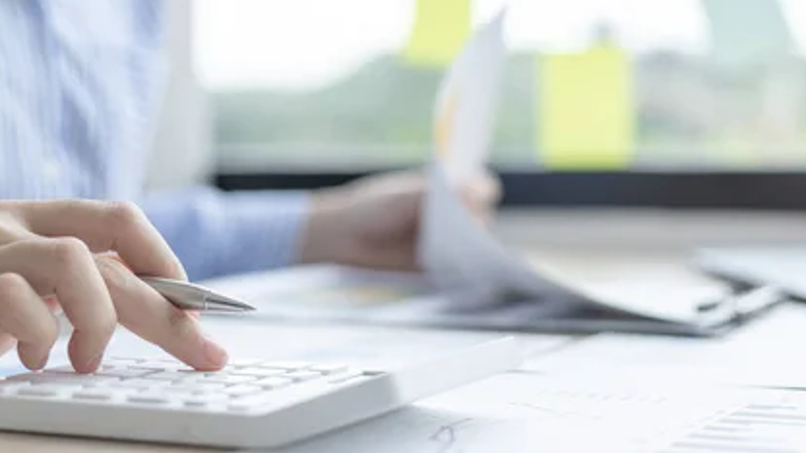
| the silver pen range from camera (centimetres) | 75 |
| closest between the white calculator and the yellow sticky note seen at column 586, row 109 | white calculator |
| the yellow sticky note seen at column 586, row 109 width (real) (centimetres) | 8 |
